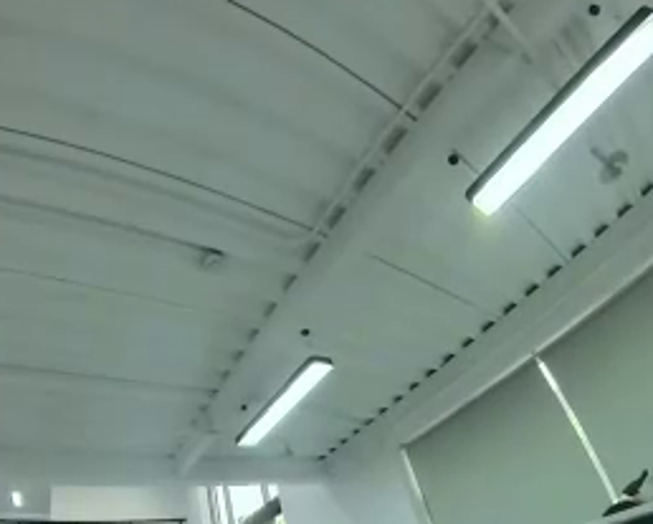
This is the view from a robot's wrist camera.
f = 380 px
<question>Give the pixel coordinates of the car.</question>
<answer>No car in view, so I can't say.</answer>
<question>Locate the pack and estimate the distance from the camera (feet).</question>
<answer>I can't spot any pack.</answer>
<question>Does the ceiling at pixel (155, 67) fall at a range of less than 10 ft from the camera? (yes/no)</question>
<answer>yes</answer>
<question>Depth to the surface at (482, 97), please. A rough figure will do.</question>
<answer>Approximately 6 ft.</answer>
